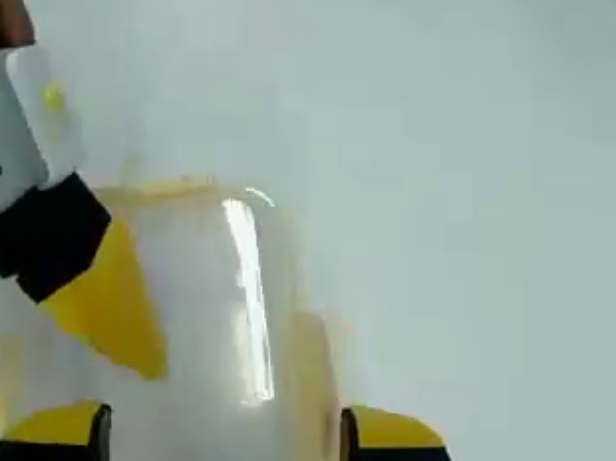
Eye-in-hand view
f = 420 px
Tell me which of the spot at (20, 281) and the spot at (235, 239) sits nearer to the lens.
the spot at (20, 281)
Can you tell how far the spot at (543, 201) is from the camera? No need to be exact. Don't use digits.
twenty-six centimetres
How far from the camera would you say the spot at (263, 338) is? No need to be exact. Don't use digits.
twenty-one centimetres
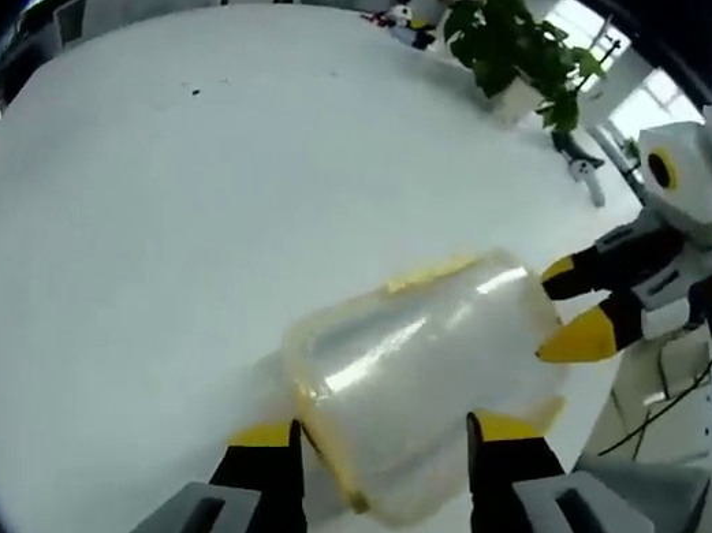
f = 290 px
Tell me which of the spot at (297, 212) and the spot at (606, 157) sits nearer to the lens.
the spot at (297, 212)
Can you tell how far the spot at (481, 146) is from the camera? No need to be exact. Don't use digits.
forty-one centimetres
How far from the camera would you say the spot at (138, 267) is? No need to be exact. Don't use digits.
seventeen centimetres
